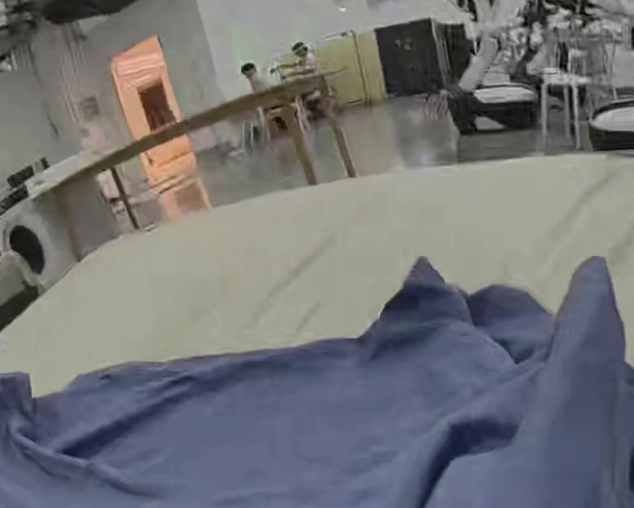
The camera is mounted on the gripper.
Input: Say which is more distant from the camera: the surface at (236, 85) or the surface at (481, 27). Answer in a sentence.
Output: The surface at (236, 85) is deeper.
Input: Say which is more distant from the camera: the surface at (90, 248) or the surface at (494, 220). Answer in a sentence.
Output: The surface at (90, 248) is deeper.
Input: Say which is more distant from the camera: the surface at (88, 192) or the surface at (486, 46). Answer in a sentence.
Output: The surface at (486, 46) is deeper.
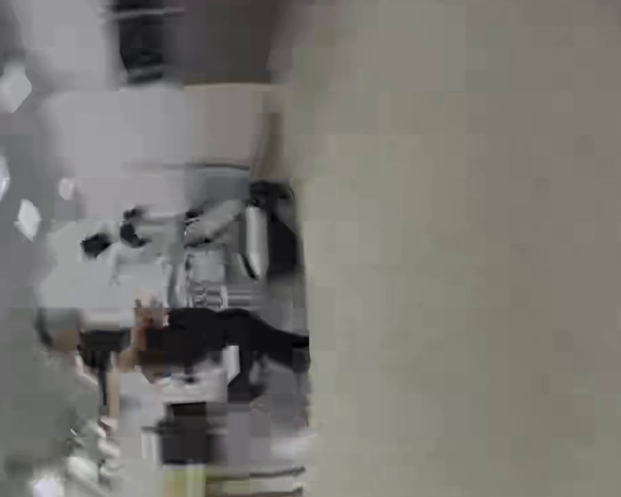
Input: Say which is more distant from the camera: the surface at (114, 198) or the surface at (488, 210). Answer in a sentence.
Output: The surface at (114, 198) is deeper.
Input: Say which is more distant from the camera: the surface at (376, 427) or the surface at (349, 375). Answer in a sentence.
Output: The surface at (349, 375) is deeper.
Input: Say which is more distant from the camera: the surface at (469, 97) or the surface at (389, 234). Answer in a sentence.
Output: The surface at (389, 234) is deeper.
